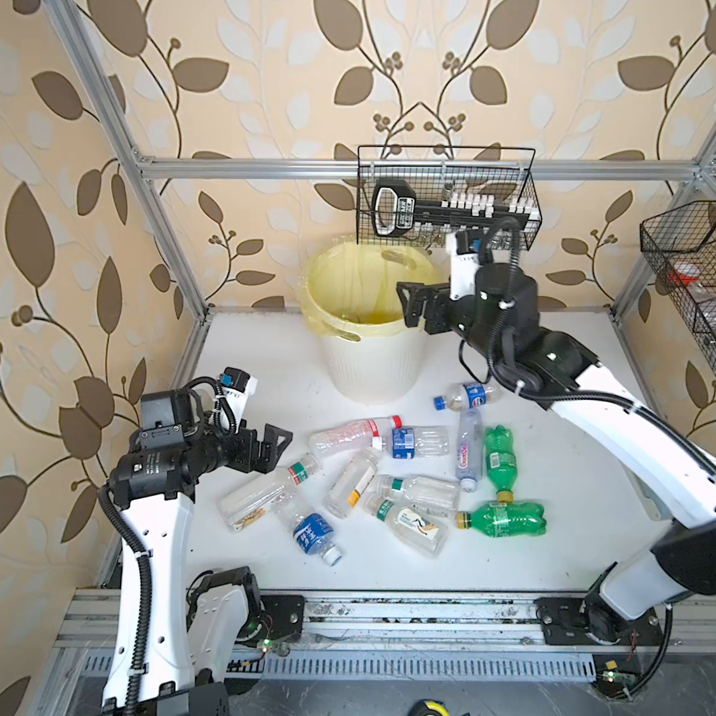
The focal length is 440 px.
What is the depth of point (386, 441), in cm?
92.5
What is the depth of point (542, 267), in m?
1.130
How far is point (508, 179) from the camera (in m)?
0.929
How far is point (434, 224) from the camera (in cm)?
86.6
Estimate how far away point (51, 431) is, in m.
0.726
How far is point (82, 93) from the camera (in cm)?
80.0
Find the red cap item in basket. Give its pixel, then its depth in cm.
(685, 272), 81.7 cm
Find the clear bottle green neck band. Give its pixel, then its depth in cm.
(434, 497), 87.7 cm
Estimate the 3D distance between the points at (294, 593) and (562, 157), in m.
1.013
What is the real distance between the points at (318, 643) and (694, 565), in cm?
57.4
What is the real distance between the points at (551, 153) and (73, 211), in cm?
92.6
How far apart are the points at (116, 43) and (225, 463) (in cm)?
77.1
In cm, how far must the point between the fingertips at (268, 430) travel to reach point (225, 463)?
12.0
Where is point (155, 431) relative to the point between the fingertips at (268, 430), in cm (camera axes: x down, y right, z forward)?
-3.3, -8.5, -20.2
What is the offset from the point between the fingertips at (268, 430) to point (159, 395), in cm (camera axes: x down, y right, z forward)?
-7.8, -8.1, -19.9
